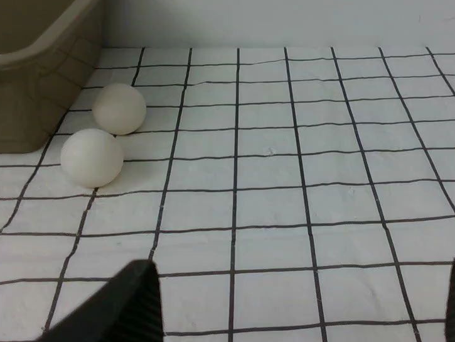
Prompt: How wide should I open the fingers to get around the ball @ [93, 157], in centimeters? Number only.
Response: 4.0

